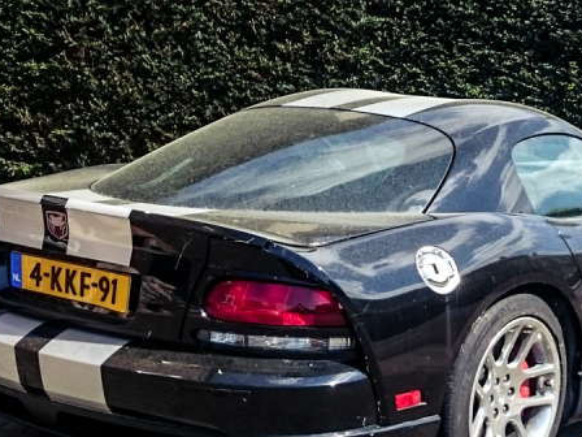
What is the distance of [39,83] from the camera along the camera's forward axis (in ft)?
35.4

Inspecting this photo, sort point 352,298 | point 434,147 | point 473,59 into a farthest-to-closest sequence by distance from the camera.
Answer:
point 473,59, point 434,147, point 352,298

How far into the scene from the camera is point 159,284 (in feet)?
12.5

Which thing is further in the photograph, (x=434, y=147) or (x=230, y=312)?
(x=434, y=147)

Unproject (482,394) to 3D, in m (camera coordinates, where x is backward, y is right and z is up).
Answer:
(-3.99, 0.63, -0.58)

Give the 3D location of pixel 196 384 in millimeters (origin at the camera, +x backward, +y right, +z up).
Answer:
(-3611, -268, -481)

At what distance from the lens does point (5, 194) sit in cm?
429

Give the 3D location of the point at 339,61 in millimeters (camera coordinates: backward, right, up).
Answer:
(-10460, 421, 1327)

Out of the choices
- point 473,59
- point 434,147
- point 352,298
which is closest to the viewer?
point 352,298

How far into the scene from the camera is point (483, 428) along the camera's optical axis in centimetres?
401

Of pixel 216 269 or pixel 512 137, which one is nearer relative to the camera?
pixel 216 269

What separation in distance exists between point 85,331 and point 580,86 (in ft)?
22.9

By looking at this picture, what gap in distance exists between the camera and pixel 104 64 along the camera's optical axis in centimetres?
1067

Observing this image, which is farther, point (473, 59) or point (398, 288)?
point (473, 59)

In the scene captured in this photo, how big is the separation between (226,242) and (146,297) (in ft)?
1.10

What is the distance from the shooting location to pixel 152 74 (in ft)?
35.0

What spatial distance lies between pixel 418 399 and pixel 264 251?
2.20ft

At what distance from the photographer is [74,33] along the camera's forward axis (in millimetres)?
10727

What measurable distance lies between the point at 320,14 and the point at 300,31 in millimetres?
218

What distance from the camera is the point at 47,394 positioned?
4.00m

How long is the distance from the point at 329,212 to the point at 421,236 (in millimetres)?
334

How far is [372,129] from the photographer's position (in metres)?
4.52

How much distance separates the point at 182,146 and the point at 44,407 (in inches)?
47.3
